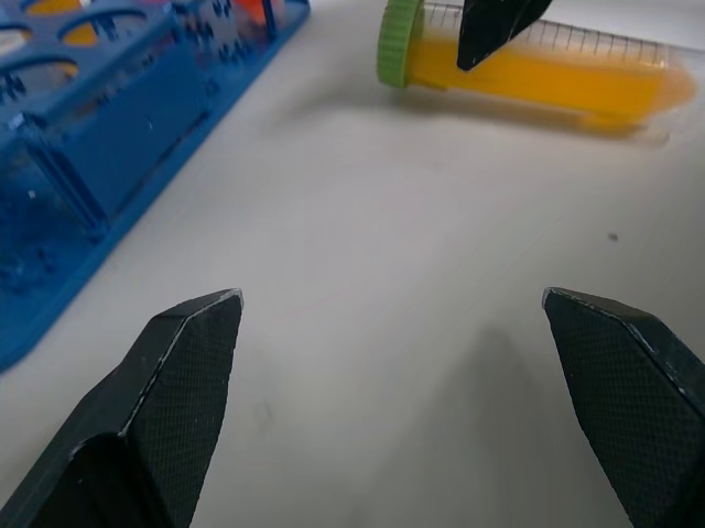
**Which of point (43, 67) and point (628, 321) is at the greater distance from the camera?**
Point (43, 67)

**At what distance from the camera does point (272, 378) appear?**
10.4 centimetres

**I'd like to know which is nearer the camera: point (136, 28) or point (496, 97).**
Point (136, 28)

**Could you estimate how far point (177, 334) is from the camera?**
6.9 centimetres

**What distance is point (658, 56) from the camera at?**
14.8 centimetres

**Work out how far point (272, 378) is from point (177, 334).**
3.9 centimetres

